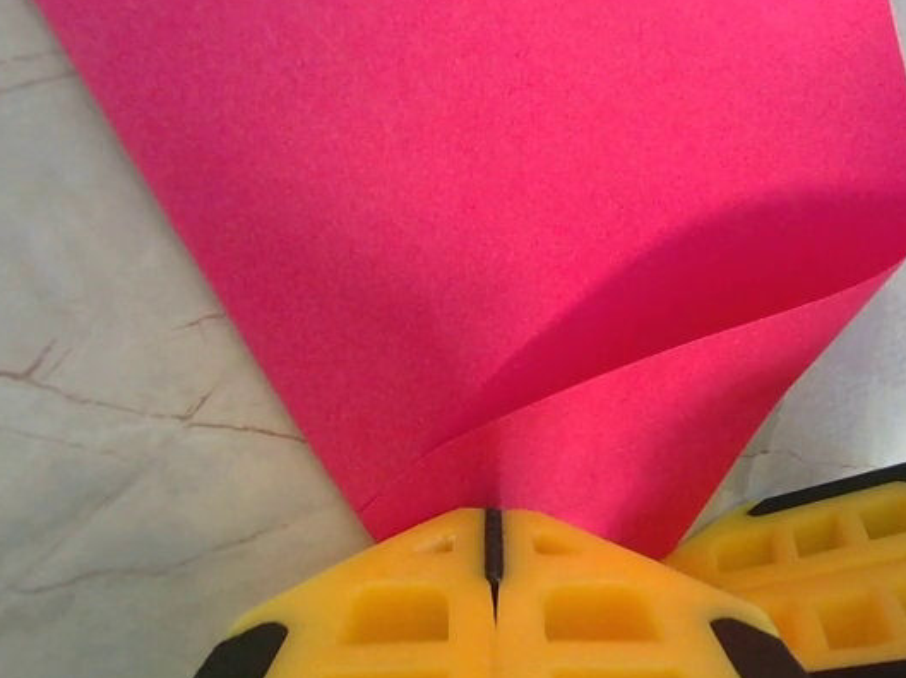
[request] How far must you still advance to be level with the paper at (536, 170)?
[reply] Roughly 0.013 m ahead of the tips.
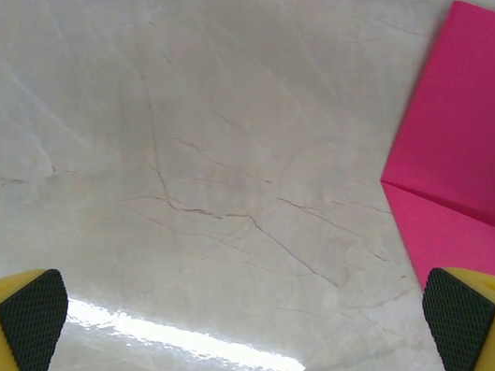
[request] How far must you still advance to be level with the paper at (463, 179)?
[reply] Roughly 0.099 m ahead of the tips.
